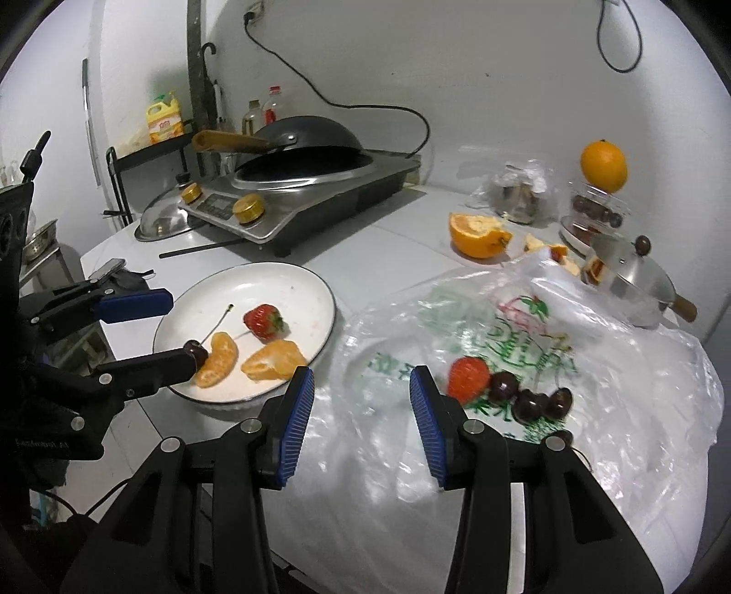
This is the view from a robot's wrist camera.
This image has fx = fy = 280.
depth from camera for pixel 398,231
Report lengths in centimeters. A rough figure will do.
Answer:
44 centimeters
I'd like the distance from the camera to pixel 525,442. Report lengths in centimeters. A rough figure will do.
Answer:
7 centimeters
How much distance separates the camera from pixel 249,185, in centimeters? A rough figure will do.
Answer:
40 centimeters
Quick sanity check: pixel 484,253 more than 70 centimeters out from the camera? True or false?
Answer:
false
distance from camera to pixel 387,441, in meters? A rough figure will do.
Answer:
0.18 meters
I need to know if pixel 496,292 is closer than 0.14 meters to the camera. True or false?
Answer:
false
